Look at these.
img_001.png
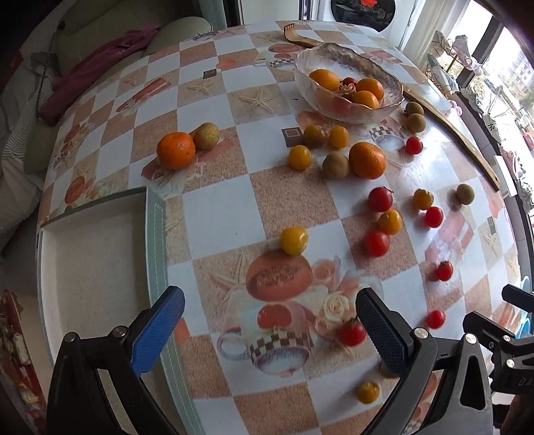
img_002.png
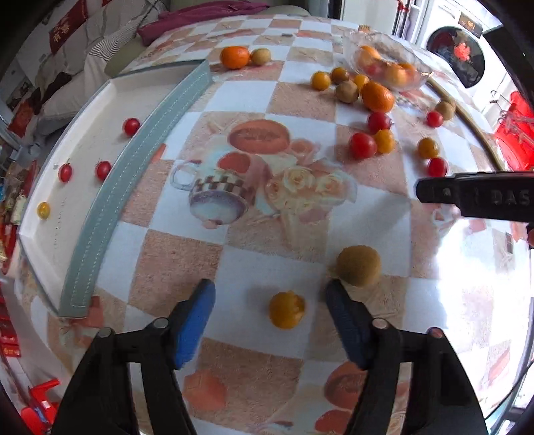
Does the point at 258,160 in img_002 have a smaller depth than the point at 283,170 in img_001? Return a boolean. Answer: true
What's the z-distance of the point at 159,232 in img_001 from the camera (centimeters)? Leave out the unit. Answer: 15.6
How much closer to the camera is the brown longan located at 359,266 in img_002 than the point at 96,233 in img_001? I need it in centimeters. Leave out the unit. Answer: 6.4
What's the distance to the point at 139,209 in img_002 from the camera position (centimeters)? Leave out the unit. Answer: 14.6
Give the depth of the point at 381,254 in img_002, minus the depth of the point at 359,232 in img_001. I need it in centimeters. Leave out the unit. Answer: -4.2
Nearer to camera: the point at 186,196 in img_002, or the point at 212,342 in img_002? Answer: point at 212,342 in img_002
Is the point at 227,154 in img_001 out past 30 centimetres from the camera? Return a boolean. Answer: false
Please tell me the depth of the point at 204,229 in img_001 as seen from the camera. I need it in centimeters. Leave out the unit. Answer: 17.1
